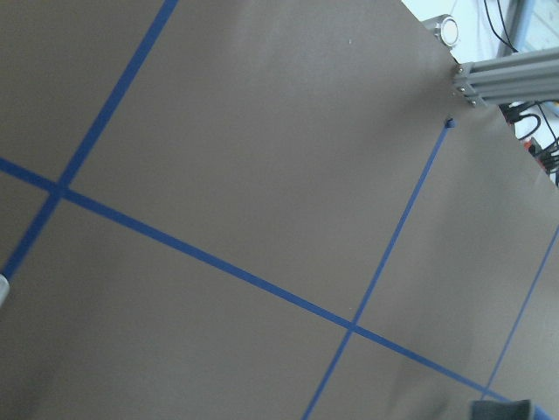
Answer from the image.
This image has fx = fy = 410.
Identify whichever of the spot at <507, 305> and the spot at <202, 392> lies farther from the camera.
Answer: spot at <507, 305>
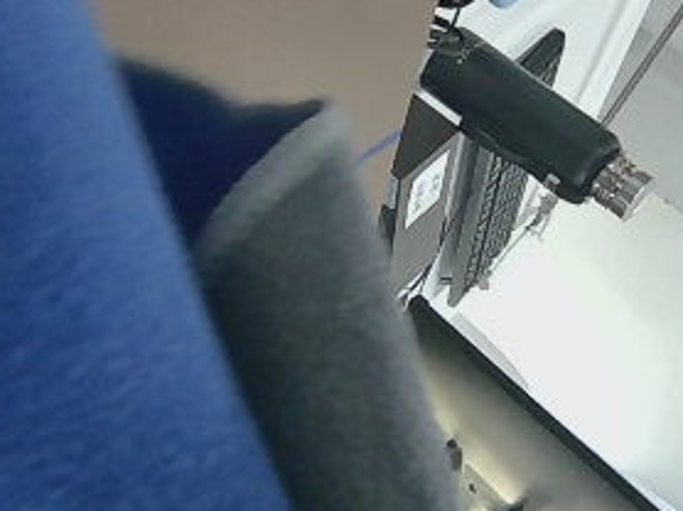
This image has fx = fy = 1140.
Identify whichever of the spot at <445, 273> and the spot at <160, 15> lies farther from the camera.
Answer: spot at <445, 273>
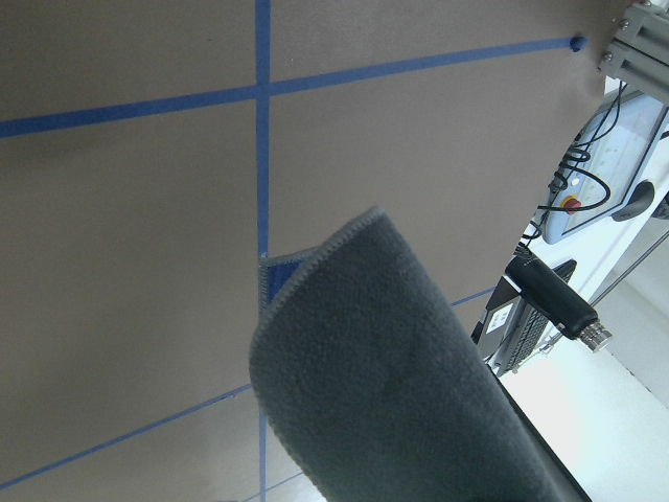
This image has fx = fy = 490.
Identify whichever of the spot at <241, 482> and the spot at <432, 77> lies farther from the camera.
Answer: spot at <241, 482>
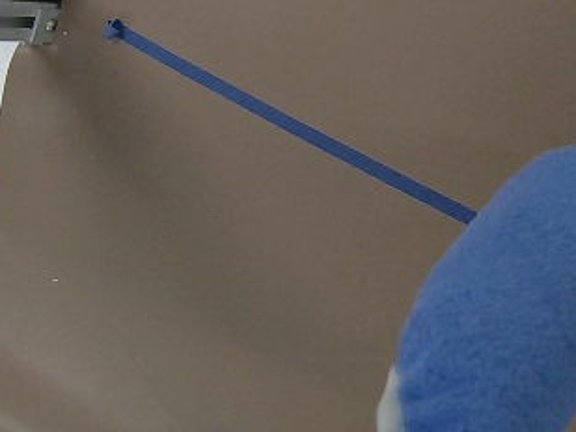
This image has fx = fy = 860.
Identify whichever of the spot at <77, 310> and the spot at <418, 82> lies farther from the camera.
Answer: spot at <77, 310>
